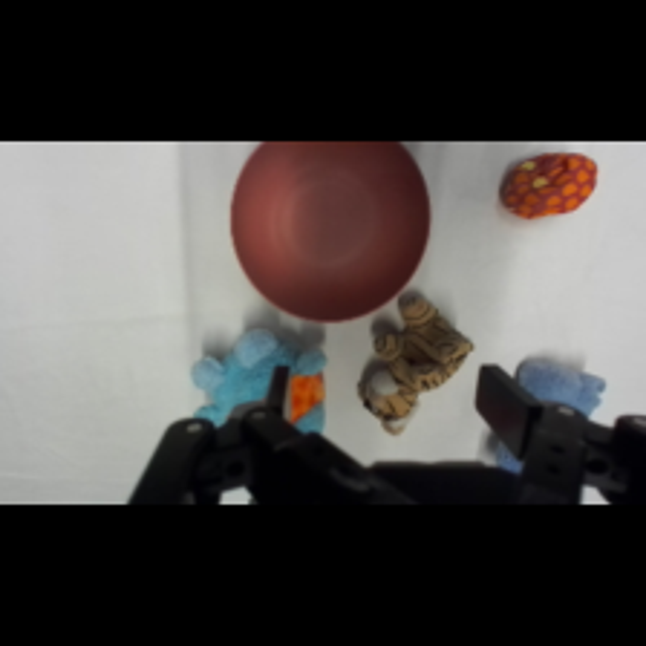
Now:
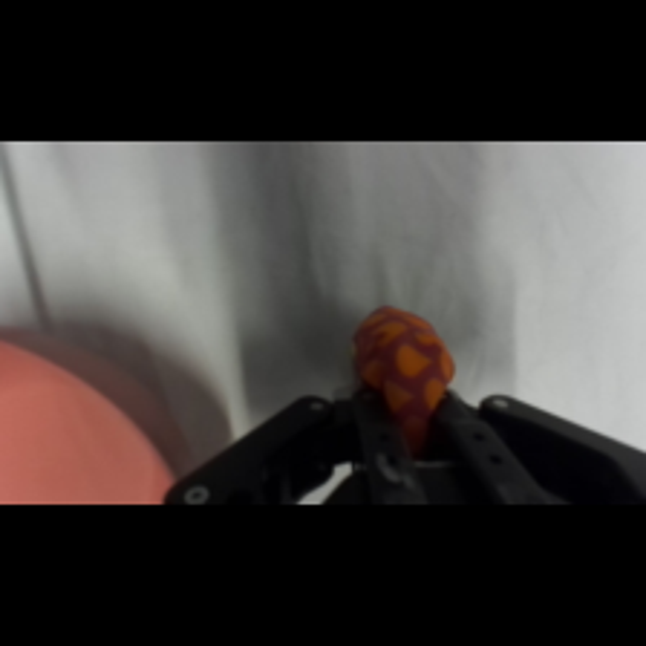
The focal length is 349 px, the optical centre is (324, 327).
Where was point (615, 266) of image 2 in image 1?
[611, 173]
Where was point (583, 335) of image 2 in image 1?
[586, 206]
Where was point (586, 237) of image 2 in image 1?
[602, 156]
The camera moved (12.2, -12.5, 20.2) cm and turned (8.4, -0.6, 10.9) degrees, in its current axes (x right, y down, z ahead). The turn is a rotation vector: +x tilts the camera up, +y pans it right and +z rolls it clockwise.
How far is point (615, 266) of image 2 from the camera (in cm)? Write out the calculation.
Match in image 1: (611, 173)
Lens distortion: small
Corrected for the turn = (611, 173) rotated by (-8.4, 0.6, -10.9) degrees = (571, 182)
Shift in y = 182 − 266 = -84 px
Pixels from centre = 182 − 327 = -145 px
Depth = (focal length × move down − pixels from centre × move ahead) / shift = (349 × (-12.5) − (-145) × 20.2) / (-84) = (-4362.5 − (-2929)) / (-84) = -1433.5 / (-84) = 17.1 cm
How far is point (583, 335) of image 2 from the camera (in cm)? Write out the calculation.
Match in image 1: (586, 206)
Lens distortion: small
Corrected for the turn = (586, 206) rotated by (-8.4, 0.6, -10.9) degrees = (557, 215)
Shift in y = 215 − 335 = -120 px
Pixels from centre = 215 − 327 = -112 px
Depth = (focal length × move down − pixels from centre × move ahead) / shift = (349 × (-12.5) − (-112) × 20.2) / (-120) = (-4362.5 − (-2262.4)) / (-120) = -2100.1 / (-120) = 17.5 cm
